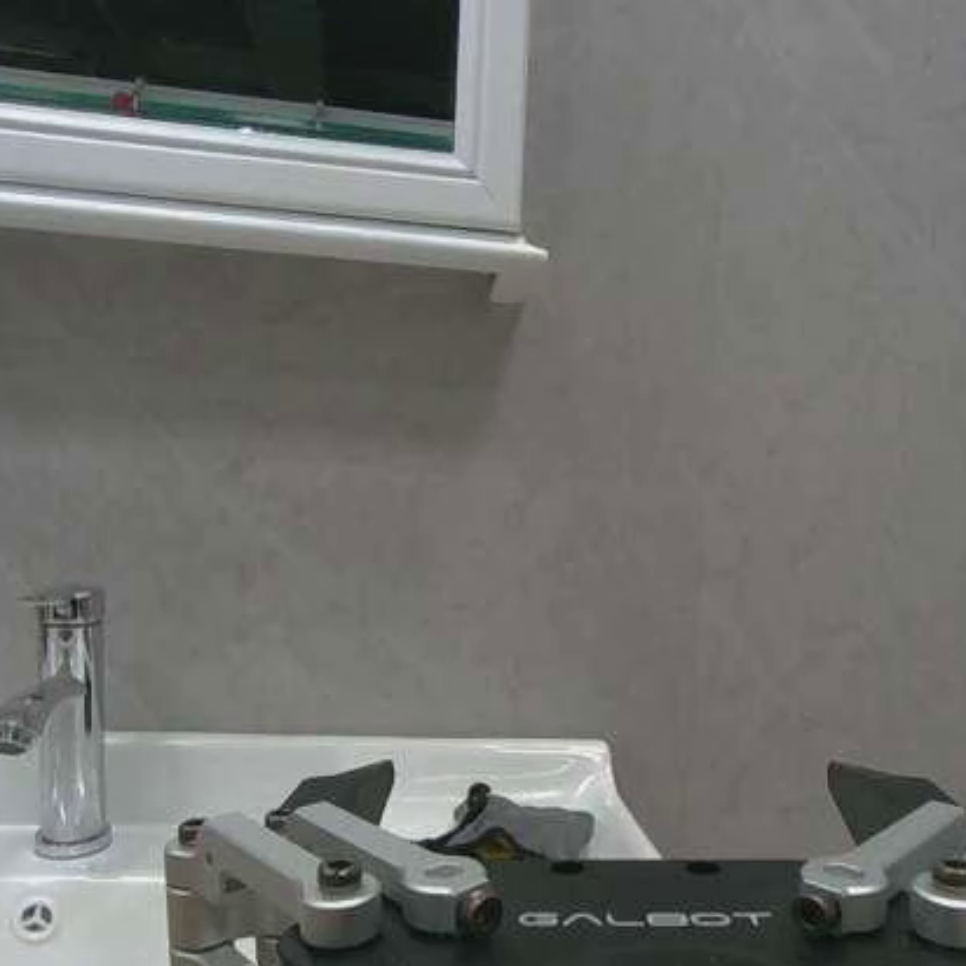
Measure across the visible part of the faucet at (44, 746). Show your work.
Real size ≈ 18.7 cm
Opposite edges: (39, 595), (49, 857)
Size in the image = sqrt((49 - 39)^2 + (857 - 595)^2) = 262 px
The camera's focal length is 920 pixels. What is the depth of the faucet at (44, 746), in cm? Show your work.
Distance from the camera = focal length * real size / size in the image = 920 * 18.7 / 262 = 65.7 cm
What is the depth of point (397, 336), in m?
0.731
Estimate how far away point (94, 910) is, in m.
0.599
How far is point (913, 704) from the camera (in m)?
0.826
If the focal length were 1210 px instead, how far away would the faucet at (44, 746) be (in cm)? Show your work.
Distance from the camera = focal length * real size / size in the image = 1210 * 18.7 / 262 = 86.4 cm
